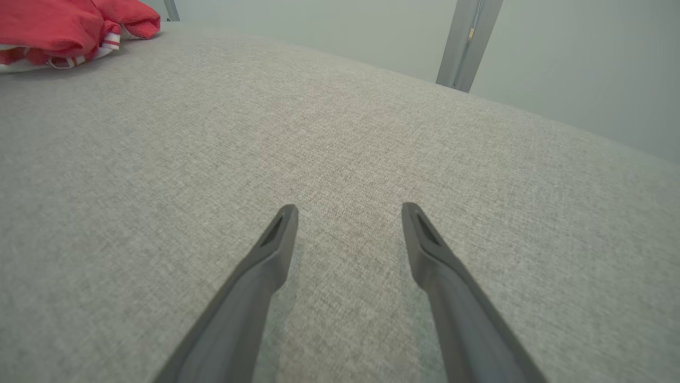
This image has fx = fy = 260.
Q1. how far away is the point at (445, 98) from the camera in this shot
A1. Its depth is about 24 centimeters.

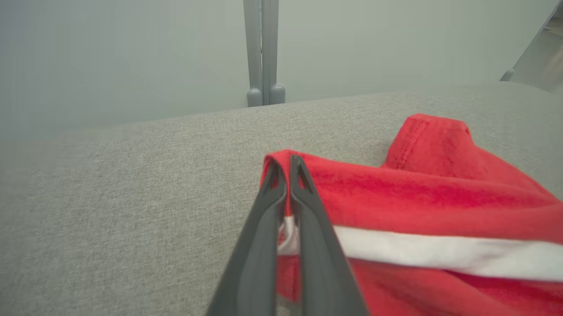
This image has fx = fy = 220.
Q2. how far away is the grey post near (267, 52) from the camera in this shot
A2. Its depth is about 51 centimeters.

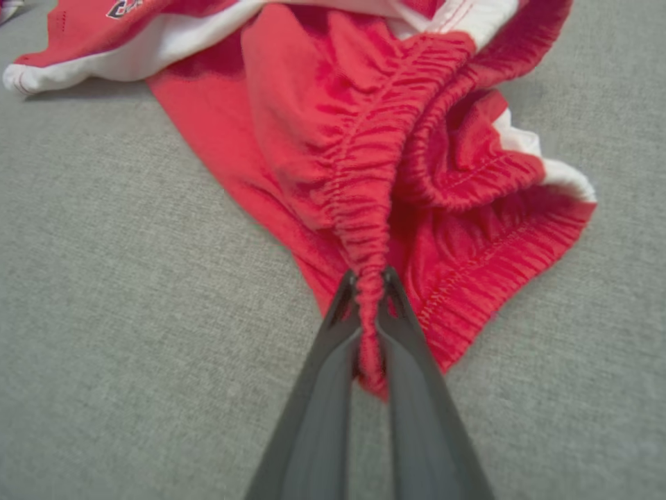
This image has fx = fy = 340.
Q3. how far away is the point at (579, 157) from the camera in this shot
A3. Its depth is about 12 centimeters.

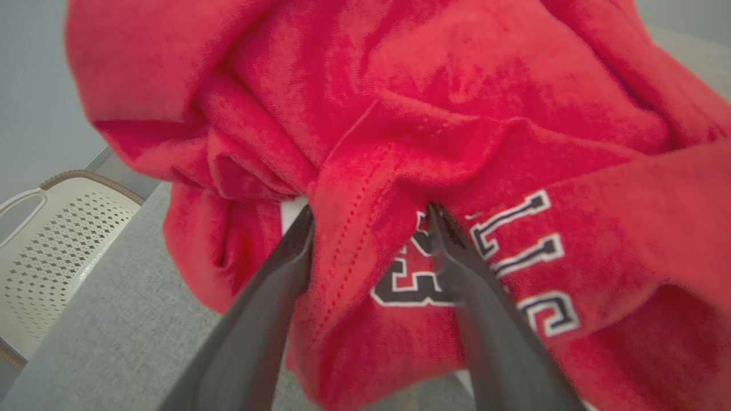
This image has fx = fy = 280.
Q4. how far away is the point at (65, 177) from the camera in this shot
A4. Its depth is about 41 centimeters.

